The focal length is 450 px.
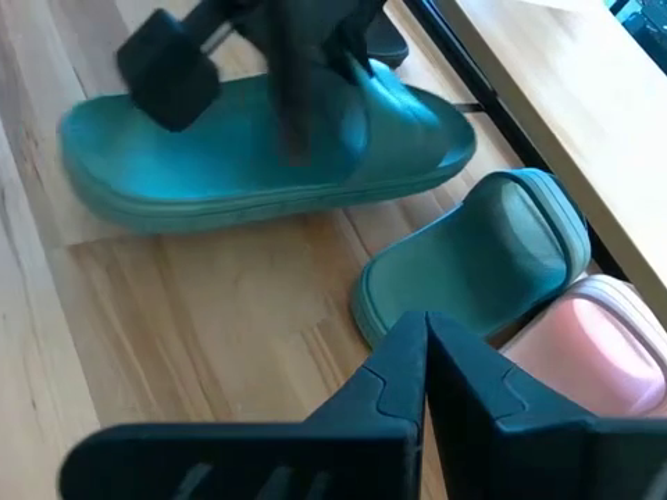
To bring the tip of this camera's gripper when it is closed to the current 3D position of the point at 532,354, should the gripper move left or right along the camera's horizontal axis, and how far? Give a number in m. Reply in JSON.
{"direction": "right", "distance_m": 0.110}

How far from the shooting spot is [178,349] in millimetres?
241

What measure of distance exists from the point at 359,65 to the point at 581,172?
0.136 m

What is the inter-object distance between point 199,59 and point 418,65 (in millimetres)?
318

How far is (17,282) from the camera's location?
0.234m

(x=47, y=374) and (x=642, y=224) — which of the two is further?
(x=47, y=374)

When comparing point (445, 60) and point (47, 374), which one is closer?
point (47, 374)

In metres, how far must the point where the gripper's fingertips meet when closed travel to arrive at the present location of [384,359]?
0.034

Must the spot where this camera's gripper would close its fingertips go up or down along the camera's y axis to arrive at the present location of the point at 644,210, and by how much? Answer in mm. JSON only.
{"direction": "up", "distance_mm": 38}

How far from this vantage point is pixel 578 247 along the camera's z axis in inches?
12.64

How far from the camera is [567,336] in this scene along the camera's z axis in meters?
0.301

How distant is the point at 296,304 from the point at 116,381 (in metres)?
0.101

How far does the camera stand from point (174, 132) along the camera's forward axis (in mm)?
245

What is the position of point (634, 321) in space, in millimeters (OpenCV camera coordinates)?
(202, 48, 279)

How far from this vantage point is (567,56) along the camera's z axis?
0.868ft

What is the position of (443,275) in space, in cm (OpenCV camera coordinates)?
(7.6, 1.8, 30.2)

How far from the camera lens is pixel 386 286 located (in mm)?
281

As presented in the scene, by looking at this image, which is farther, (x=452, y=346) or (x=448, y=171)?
(x=448, y=171)

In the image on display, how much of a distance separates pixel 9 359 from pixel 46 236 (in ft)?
0.214

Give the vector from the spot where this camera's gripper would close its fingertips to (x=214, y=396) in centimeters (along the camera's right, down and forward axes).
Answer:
(-8.3, 5.5, 12.8)

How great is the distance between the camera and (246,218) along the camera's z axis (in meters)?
0.247

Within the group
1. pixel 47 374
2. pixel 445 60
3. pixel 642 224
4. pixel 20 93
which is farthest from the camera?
pixel 445 60

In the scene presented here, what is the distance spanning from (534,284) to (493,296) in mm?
42

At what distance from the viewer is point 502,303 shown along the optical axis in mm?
305

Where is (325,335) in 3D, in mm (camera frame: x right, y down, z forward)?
(-4, 52, 273)

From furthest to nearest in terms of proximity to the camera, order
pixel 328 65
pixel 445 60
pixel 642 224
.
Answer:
pixel 445 60 > pixel 328 65 > pixel 642 224

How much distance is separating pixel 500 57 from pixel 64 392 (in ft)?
0.855
